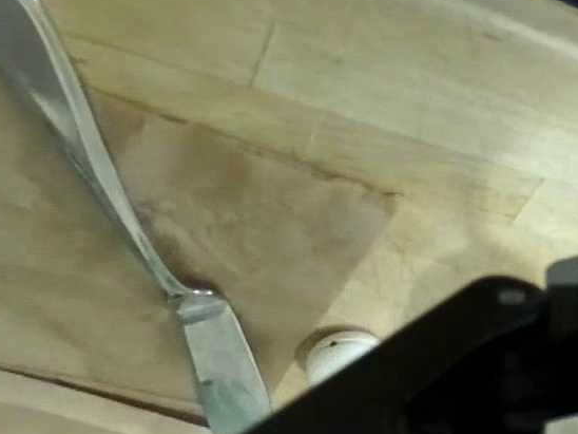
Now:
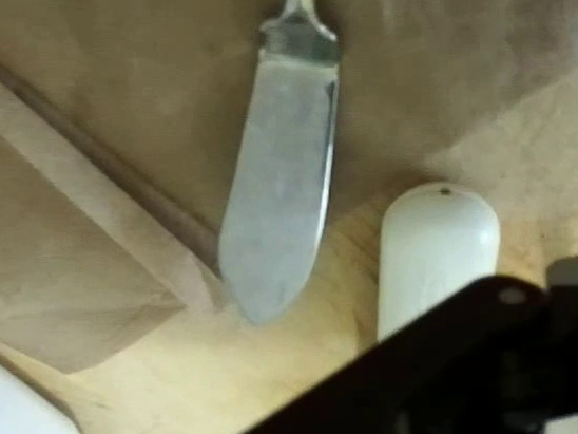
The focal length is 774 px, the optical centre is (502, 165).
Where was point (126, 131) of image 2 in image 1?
[128, 377]
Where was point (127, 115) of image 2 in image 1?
[122, 370]
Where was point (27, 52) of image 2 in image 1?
[48, 361]
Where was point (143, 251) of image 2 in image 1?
out of view
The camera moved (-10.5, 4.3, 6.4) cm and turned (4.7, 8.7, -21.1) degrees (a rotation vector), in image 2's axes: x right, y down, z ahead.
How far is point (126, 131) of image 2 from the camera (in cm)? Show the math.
In image 1: (128, 377)
Lens distortion: small
With the camera's turn undone = (128, 377) rotated by (-4.7, -8.7, 21.1) degrees = (-109, 279)
Disparity in x = -109 - 126 = -235 px
Pixels from centre = -109 - 502 = -611 px
Depth = (focal length * move right - pixels from centre * move ahead) / disparity = (774 * (-10.5) - (-611) * 6.4) / (-235) = (-8127 - (-3910.4)) / (-235) = -4216.6 / (-235) = 17.9 cm
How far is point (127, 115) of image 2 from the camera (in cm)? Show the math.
In image 1: (122, 370)
Lens distortion: small
With the camera's turn undone = (122, 370) rotated by (-4.7, -8.7, 21.1) degrees = (-113, 269)
Disparity in x = -113 - 127 = -240 px
Pixels from centre = -113 - 502 = -615 px
Depth = (focal length * move right - pixels from centre * move ahead) / disparity = (774 * (-10.5) - (-615) * 6.4) / (-240) = (-8127 - (-3936)) / (-240) = -4191 / (-240) = 17.5 cm
